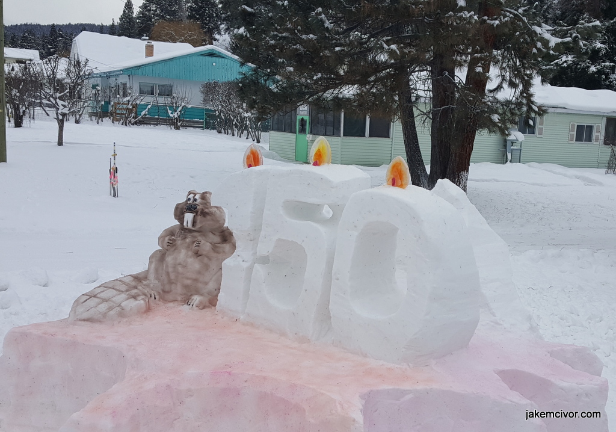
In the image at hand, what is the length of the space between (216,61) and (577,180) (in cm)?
2136

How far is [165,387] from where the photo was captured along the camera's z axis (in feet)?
11.7

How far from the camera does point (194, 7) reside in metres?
47.7

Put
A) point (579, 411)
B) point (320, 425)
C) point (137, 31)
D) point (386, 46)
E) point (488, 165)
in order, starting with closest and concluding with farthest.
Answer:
point (320, 425)
point (579, 411)
point (386, 46)
point (488, 165)
point (137, 31)

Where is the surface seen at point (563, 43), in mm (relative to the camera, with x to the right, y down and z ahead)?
(4408, -2986, 9977)

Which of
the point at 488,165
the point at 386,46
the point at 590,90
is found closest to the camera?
the point at 386,46

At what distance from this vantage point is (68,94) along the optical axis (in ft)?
59.1

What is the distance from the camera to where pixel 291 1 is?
1026 centimetres

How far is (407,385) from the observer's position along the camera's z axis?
345 centimetres

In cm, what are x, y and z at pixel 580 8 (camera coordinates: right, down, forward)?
(962, -734, 2042)

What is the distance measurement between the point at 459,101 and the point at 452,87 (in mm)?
607

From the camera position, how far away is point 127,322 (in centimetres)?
467

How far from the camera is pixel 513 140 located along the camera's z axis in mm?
21000

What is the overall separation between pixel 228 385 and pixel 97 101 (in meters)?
29.3

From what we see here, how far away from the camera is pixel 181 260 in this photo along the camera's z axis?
5.09 metres

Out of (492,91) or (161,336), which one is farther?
(492,91)

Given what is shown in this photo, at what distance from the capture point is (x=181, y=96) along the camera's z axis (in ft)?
102

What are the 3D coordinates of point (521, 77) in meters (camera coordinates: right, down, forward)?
(3.79, -2.45, 10.25)

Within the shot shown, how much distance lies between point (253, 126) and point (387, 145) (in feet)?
30.2

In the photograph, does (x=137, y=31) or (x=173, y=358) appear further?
(x=137, y=31)

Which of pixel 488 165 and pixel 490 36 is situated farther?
pixel 488 165

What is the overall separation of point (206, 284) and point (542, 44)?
765cm

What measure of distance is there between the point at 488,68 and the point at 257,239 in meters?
6.75
